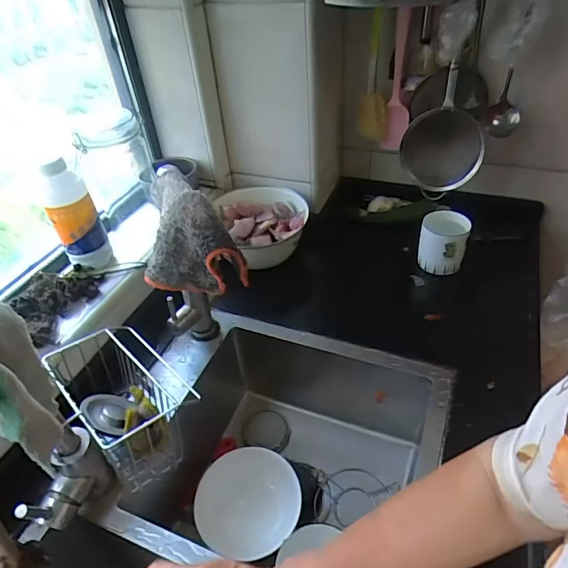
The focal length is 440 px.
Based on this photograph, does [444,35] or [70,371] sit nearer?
[70,371]

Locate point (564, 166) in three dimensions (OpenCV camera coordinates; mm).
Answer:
(519, -217, 812)

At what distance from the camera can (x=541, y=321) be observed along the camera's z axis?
0.710 metres

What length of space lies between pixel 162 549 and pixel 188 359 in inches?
10.53

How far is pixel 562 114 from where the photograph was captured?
755 millimetres

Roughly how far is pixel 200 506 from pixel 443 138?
72.4cm

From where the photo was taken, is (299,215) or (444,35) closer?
(444,35)

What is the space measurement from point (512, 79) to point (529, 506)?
66.4cm

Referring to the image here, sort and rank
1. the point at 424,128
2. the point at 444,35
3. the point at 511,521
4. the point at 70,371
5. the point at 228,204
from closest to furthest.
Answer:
the point at 511,521, the point at 70,371, the point at 444,35, the point at 424,128, the point at 228,204

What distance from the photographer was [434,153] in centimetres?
80.7

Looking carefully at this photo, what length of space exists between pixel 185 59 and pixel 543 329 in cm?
75.8

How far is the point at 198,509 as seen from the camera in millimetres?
624

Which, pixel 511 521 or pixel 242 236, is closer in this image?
pixel 511 521

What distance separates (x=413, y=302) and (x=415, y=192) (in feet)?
0.997

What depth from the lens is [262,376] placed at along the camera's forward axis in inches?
30.86

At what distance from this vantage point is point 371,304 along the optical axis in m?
0.751

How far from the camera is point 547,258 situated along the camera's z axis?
832mm

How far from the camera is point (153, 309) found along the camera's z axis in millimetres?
713

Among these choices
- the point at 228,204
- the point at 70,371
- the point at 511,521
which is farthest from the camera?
the point at 228,204

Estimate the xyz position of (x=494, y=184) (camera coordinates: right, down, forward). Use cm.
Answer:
(41.0, -19.5, 85.8)

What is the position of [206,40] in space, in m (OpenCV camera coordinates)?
(-0.134, -0.423, 0.764)

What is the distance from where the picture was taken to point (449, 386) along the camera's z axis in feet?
2.004

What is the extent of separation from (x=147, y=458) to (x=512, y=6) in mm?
823
